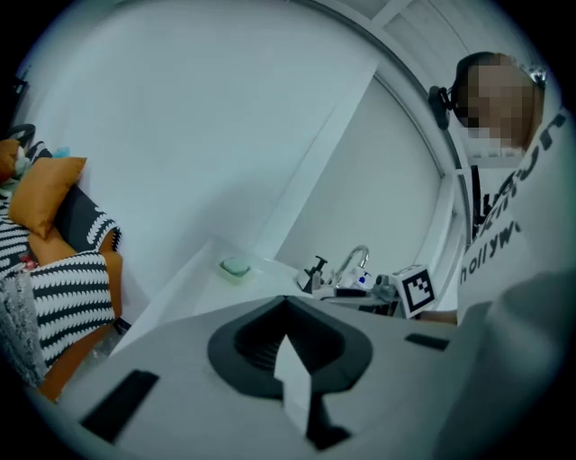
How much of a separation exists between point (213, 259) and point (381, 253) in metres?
1.14

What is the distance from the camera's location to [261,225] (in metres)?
0.49

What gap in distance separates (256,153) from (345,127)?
0.43m

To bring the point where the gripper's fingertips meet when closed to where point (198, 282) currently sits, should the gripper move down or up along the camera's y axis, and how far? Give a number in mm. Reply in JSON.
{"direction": "down", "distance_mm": 54}

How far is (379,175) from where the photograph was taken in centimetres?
82.3

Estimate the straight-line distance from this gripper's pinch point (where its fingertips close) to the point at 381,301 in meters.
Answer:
0.16

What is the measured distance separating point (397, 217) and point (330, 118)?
947 millimetres

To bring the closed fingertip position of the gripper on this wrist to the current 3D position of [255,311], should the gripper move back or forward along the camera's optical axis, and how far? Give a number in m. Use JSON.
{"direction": "back", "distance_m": 0.031}

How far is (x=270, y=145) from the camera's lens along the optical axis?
45.0 centimetres

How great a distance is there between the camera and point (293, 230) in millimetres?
710

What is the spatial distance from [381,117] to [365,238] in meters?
0.98

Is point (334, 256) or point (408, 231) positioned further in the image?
point (408, 231)

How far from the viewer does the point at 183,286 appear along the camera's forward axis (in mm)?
203

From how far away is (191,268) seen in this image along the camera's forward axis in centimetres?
26.4

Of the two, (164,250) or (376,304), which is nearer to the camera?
(376,304)

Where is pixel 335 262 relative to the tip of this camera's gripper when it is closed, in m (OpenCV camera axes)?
(0.297, 0.157, 0.719)

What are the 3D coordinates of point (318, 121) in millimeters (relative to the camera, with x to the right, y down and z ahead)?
(129, -459, 477)

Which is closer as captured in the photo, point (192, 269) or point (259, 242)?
point (192, 269)

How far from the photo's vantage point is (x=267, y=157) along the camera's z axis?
0.46 metres

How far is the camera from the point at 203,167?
40.4cm

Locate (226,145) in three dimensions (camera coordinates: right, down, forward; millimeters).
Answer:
(-216, -298, 411)

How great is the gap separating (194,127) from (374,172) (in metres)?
1.04

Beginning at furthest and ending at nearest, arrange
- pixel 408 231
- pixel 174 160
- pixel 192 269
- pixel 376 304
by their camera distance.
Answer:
pixel 408 231 → pixel 174 160 → pixel 192 269 → pixel 376 304

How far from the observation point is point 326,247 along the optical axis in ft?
2.58

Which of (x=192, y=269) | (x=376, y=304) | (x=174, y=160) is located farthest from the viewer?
(x=174, y=160)

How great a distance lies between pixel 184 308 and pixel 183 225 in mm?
351

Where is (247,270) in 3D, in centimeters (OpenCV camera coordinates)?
(-12.2, 12.7, 40.1)
